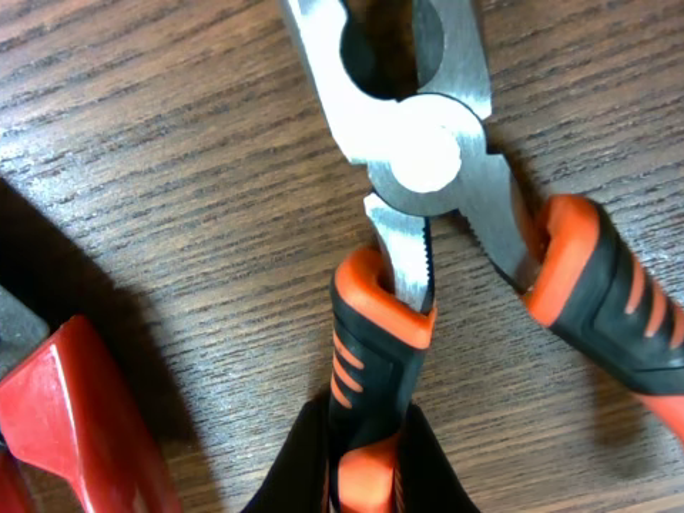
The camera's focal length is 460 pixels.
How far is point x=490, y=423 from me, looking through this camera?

97 mm.

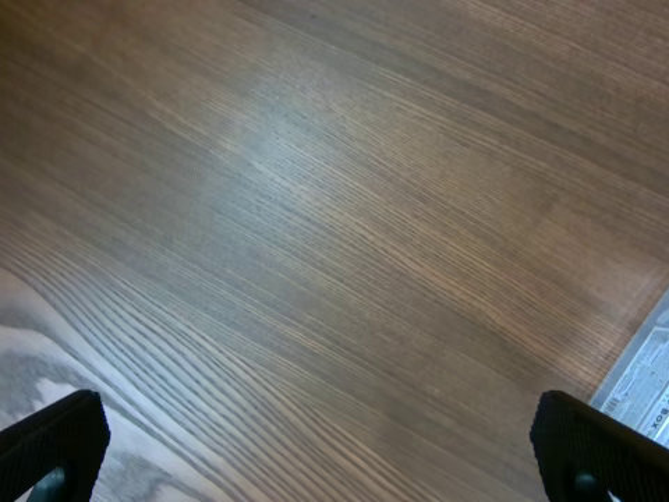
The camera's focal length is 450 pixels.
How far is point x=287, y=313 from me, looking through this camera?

339 mm.

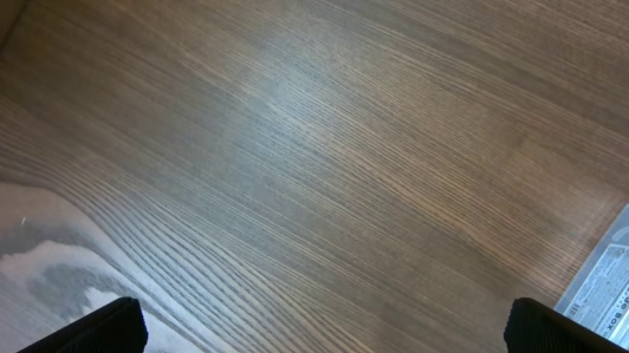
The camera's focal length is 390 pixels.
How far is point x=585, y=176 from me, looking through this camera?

300 mm.

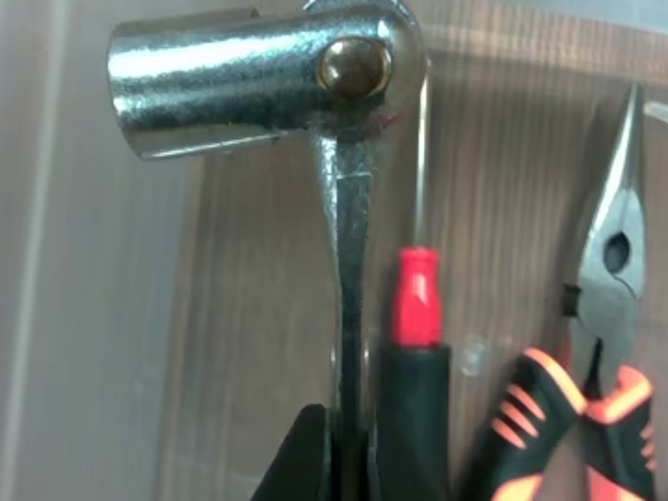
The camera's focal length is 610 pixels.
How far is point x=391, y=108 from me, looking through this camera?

81 mm.

